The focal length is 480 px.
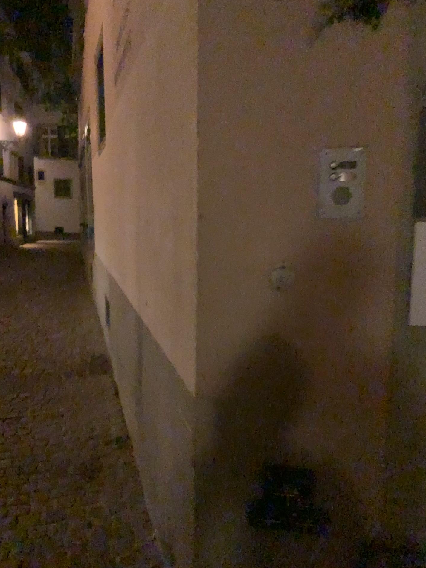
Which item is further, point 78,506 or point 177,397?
point 78,506

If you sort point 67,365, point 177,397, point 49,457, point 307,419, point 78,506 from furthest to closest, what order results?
point 67,365
point 49,457
point 78,506
point 177,397
point 307,419

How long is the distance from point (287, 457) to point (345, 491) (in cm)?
19

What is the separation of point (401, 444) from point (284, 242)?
2.10 feet

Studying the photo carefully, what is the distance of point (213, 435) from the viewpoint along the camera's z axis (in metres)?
1.43

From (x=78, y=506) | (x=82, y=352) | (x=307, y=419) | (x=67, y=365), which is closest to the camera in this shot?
(x=307, y=419)

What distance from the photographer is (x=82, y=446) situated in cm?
298

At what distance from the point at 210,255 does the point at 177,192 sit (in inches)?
11.8

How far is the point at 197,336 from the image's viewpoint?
140cm

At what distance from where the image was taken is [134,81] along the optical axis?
8.12 feet

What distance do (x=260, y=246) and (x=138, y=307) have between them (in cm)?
138

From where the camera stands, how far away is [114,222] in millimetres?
3619

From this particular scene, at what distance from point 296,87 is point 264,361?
748 millimetres

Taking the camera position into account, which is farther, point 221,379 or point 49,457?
point 49,457

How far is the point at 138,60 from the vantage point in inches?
90.9

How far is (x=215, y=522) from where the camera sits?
1.47m

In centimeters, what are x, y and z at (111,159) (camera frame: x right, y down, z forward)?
(-77, -95, 367)

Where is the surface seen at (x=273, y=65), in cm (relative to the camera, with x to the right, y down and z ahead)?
(16, -58, 126)

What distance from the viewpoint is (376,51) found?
121cm

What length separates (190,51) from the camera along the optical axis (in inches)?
53.3

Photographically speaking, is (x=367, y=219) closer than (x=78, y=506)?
Yes

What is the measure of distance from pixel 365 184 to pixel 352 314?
35 centimetres

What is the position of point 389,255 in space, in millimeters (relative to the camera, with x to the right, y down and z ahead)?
(468, -74, 1270)
